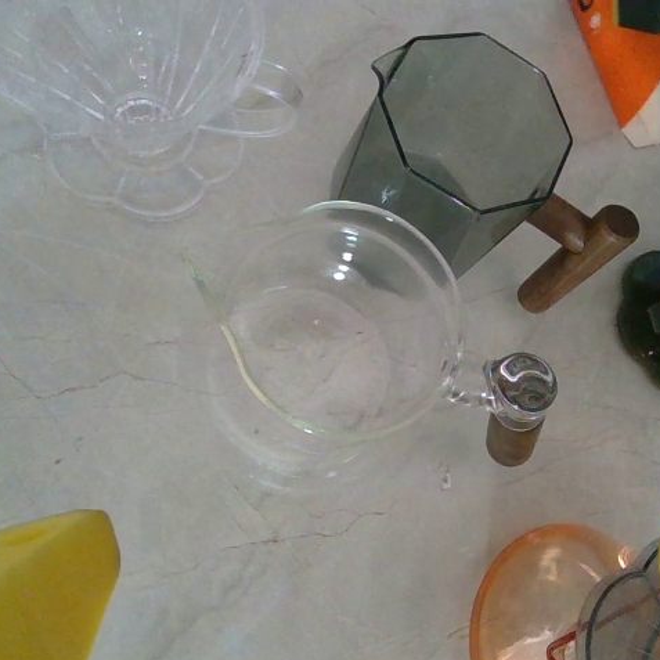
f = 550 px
**moving the gripper right: does that increase its distance from the octagonal pitcher @ x=461, y=139?**
No.

**For the pouch @ x=648, y=83 to reach the octagonal pitcher @ x=461, y=139, which depth direction relative to the camera is needed: farther or closer?**
closer

**Looking at the picture, is the pouch @ x=648, y=83 to the right or to the left of the fingertips?**
right

**Moving the octagonal pitcher @ x=461, y=139 horizontally to reach the brown wooden handle @ x=579, y=256: right or left?**
right

**Relative to the photo, should the pouch @ x=648, y=83 be pushed down or up so it arrives at the brown wooden handle @ x=579, y=256?**
down

